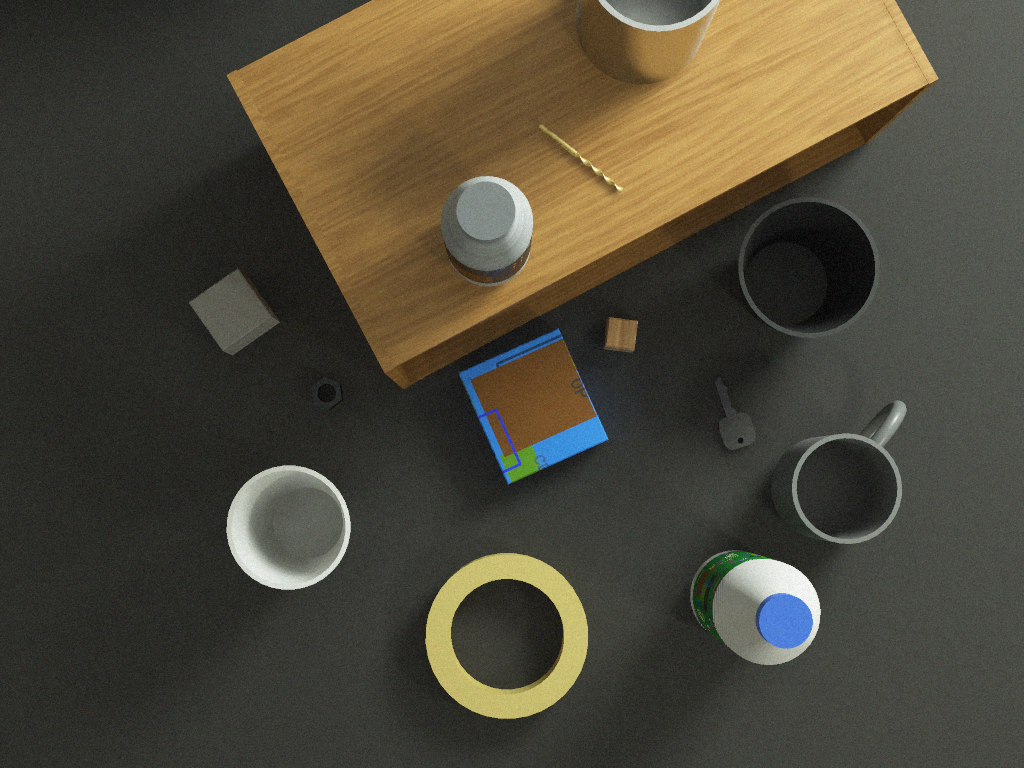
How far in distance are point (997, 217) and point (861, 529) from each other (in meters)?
0.241

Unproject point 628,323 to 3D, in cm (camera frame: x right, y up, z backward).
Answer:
(7.8, 4.1, -106.1)

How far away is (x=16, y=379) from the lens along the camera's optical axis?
1.078 metres

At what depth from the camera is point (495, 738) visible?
1065 millimetres

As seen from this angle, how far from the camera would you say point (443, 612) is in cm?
104.6

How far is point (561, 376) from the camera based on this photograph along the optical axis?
105.0 cm

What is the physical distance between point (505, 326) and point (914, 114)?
12.57 inches

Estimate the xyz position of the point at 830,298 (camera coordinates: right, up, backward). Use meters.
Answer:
(0.215, 0.058, -1.067)

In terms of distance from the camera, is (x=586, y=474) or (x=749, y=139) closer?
(x=749, y=139)

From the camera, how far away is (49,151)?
1.087 m

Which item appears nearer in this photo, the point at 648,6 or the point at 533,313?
the point at 648,6

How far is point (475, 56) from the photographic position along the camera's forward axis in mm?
921

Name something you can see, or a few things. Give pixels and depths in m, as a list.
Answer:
- key [733, 422]: 1.074 m

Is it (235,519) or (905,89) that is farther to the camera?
(235,519)

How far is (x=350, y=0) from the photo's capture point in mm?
1094

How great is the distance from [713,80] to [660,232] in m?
0.175

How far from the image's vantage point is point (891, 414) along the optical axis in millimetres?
1013

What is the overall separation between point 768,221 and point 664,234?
8.8 cm
